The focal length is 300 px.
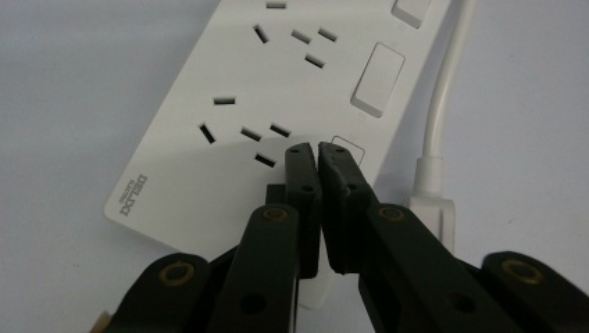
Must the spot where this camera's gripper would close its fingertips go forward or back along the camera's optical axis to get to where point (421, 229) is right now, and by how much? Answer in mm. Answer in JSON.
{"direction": "back", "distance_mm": 44}

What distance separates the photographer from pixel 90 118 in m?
0.125

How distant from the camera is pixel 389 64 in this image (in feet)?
0.405

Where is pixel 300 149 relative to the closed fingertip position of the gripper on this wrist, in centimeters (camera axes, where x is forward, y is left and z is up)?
(-0.8, 0.8, 0.8)

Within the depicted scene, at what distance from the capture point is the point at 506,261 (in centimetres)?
6.1

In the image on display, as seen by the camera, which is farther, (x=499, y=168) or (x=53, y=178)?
(x=499, y=168)

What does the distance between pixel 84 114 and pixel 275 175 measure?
8.5 cm

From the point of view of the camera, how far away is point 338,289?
0.136m

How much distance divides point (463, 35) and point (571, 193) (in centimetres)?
10.8

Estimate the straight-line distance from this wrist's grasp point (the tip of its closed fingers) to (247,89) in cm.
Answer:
4.1

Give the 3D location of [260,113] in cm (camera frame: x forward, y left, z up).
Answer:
(11.3, 1.3, 2.0)

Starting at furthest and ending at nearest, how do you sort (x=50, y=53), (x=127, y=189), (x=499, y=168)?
(x=499, y=168) > (x=50, y=53) > (x=127, y=189)

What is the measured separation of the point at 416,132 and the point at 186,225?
11.4cm

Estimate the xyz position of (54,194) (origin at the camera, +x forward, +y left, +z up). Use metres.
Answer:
(0.120, 0.096, -0.011)

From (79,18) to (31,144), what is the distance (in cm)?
5.7

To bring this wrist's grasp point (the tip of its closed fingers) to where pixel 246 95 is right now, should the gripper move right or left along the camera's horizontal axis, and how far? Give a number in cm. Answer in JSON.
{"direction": "left", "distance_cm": 2.8}

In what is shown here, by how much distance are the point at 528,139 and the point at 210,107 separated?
0.545 ft

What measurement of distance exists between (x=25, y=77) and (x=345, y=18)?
0.132 meters

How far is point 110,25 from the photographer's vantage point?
130 millimetres

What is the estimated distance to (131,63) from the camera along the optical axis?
13.0 cm

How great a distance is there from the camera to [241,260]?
0.059 meters

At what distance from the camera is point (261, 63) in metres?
0.115

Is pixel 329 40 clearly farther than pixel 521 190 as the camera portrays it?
No

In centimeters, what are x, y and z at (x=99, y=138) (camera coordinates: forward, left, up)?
(12.5, 8.1, 1.2)

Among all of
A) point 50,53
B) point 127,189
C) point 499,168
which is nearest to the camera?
point 127,189

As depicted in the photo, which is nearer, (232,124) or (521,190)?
(232,124)

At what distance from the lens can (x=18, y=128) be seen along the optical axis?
0.393 feet
